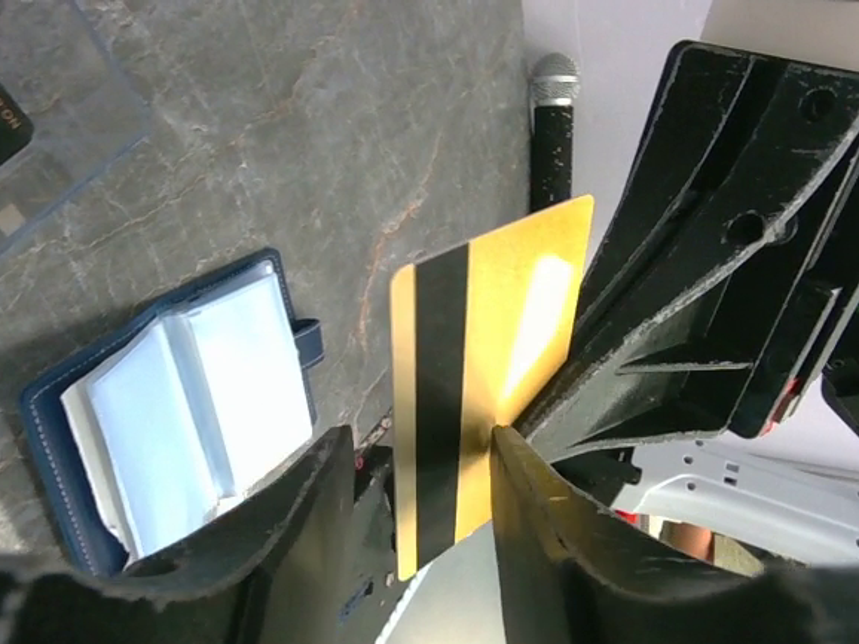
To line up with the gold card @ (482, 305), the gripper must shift right.
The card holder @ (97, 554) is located 158 mm from the end effector's fingertips.
